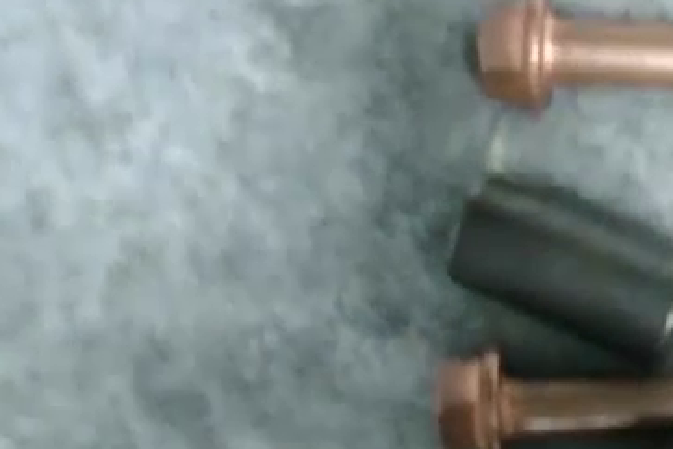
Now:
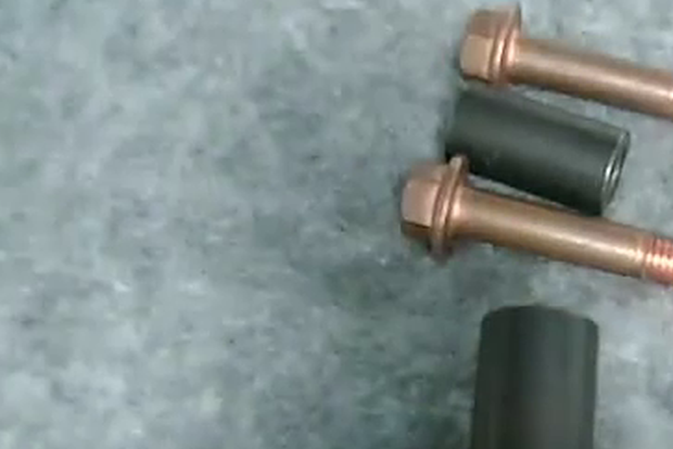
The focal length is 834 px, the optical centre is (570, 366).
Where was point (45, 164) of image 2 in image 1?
[12, 295]
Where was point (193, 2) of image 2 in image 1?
[121, 24]
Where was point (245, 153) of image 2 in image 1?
[237, 238]
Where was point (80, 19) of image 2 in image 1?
out of view
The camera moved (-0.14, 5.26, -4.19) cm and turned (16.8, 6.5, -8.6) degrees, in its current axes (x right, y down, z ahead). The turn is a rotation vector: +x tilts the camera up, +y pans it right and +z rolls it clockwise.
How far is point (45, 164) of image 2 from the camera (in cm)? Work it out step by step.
Same point in image 1: (12, 295)
Lens distortion: small
Corrected for the turn = (12, 295) rotated by (-16.8, -6.5, 8.6) degrees = (-139, 447)
Disparity in y = 447 - 164 = 283 px
Pixels from centre = 447 - 366 = 81 px
Depth = (focal length · move down - pixels from centre · move ahead) / disparity = (834 · 5.26 - 81 · (-4.19)) / 283 = (4386.84 - (-339.39)) / 283 = 4726.23 / 283 = 16.7 cm
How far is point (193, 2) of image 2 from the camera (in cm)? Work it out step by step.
Same point in image 1: (121, 24)
Lens distortion: small
Corrected for the turn = (121, 24) rotated by (-16.8, -6.5, 8.6) degrees = (75, 205)
Disparity in y = 205 - 2 = 203 px
Pixels from centre = 205 - 366 = -161 px
Depth = (focal length · move down - pixels from centre · move ahead) / disparity = (834 · 5.26 - (-161) · (-4.19)) / 203 = (4386.84 - 674.59) / 203 = 3712.25 / 203 = 18.3 cm
